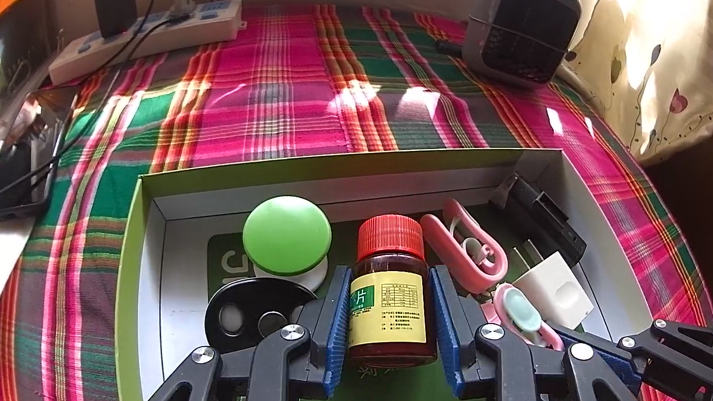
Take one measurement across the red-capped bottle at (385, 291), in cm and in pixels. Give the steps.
True span ~ 2.9 cm
Endpoints: (350, 291), (431, 291)
Span in the image = 431 - 350 = 81 px
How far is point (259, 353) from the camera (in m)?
0.07
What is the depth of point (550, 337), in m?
0.11
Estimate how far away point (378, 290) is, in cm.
9.9
